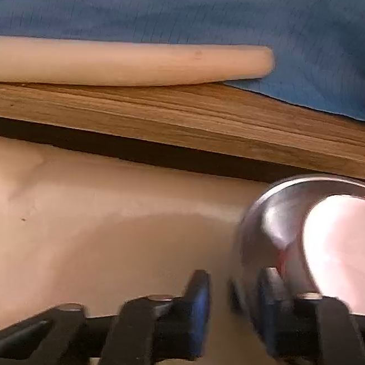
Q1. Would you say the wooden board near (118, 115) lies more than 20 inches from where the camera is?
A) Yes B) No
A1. B) No

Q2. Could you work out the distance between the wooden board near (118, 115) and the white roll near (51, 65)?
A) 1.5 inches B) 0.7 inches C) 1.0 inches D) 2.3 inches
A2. A) 1.5 inches

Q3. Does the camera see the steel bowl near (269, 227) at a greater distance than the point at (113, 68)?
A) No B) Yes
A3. A) No

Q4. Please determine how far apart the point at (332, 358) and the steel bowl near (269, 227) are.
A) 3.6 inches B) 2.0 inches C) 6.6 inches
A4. A) 3.6 inches

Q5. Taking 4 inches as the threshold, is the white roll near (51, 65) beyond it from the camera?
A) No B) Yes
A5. B) Yes

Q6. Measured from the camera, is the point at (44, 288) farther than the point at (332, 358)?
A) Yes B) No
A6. A) Yes

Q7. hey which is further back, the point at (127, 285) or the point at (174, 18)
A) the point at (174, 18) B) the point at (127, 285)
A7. A) the point at (174, 18)

